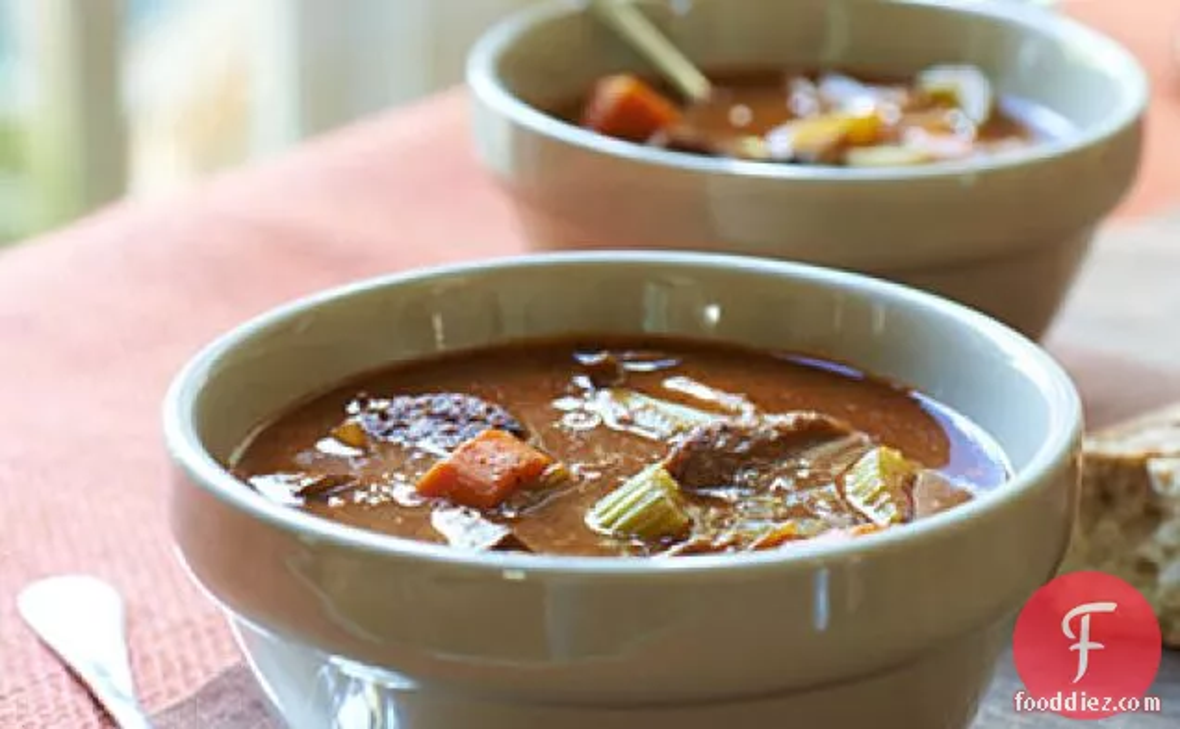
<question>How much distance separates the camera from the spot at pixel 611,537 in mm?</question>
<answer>563 millimeters or so.</answer>
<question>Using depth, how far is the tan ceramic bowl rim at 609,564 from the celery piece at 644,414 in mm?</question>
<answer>About 101 millimeters apart.</answer>
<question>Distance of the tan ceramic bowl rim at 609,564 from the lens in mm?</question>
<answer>517 millimeters, roughly.</answer>
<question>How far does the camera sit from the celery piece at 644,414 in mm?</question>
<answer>It's about 616 millimeters away.</answer>
